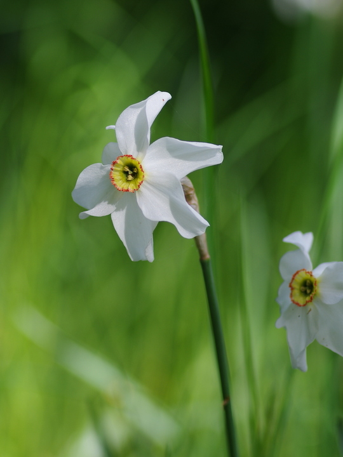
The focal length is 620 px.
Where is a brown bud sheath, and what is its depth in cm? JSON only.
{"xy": [195, 207], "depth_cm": 21.7}
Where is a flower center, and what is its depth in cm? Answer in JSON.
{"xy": [302, 287], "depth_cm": 22.7}
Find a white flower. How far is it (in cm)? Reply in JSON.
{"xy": [143, 180], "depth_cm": 22.0}
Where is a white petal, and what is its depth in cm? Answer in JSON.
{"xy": [181, 156], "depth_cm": 21.3}
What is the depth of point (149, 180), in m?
0.22
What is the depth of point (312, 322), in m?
0.22
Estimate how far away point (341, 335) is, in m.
0.21
